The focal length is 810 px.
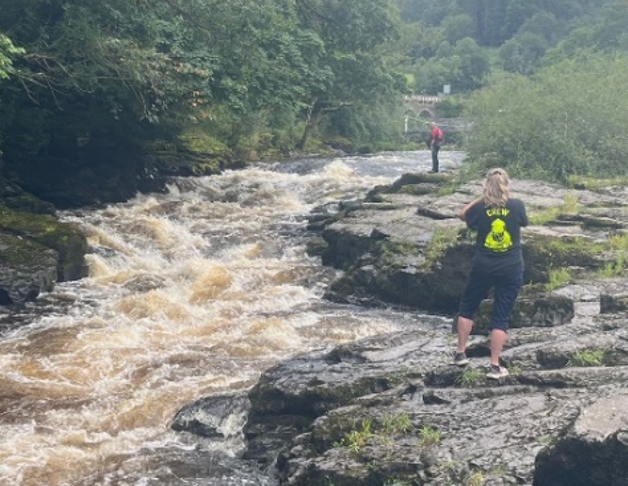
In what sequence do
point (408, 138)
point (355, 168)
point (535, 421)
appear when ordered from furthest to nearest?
point (408, 138), point (355, 168), point (535, 421)

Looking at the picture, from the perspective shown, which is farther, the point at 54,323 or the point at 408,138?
the point at 408,138

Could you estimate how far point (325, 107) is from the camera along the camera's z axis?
123 feet

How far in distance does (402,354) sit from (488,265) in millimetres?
1704

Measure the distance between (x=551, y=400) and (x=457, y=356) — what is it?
146 cm

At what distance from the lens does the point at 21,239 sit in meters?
14.7

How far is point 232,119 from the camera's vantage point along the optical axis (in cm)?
2986

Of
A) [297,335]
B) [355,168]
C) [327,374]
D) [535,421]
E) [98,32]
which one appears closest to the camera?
[535,421]

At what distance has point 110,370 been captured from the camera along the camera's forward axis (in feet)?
34.2

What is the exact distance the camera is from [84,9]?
58.2 feet

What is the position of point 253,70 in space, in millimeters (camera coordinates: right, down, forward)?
(-1513, -4273, 20002)

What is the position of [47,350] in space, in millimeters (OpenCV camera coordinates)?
(-3721, 1494, 11078)

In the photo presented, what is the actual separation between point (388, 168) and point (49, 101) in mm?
17488

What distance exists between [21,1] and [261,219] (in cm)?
803

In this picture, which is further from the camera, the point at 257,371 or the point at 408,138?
the point at 408,138

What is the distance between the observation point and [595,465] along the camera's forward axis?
575 cm

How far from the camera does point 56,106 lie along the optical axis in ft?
65.3

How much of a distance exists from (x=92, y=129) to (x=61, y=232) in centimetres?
643

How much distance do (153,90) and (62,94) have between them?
10.1 ft

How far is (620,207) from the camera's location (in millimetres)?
18378

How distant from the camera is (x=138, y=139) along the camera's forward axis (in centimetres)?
2256

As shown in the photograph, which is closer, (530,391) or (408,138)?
(530,391)

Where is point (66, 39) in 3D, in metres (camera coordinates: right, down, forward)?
(-5.55, -4.58, 17.70)
